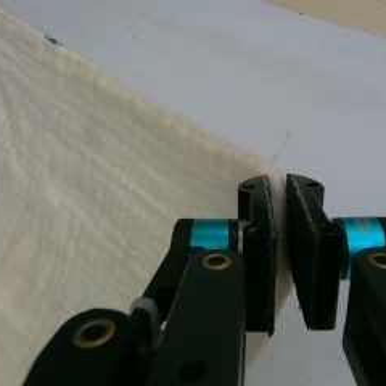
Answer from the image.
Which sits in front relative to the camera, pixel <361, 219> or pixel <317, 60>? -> pixel <361, 219>
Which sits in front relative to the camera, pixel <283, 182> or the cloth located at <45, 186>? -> pixel <283, 182>
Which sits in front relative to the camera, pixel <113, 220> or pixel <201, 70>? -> pixel <113, 220>
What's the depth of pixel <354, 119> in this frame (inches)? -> 8.1
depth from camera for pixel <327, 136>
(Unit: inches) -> 8.1
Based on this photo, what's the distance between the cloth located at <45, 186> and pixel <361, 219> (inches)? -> 8.2
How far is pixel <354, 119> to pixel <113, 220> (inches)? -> 6.2
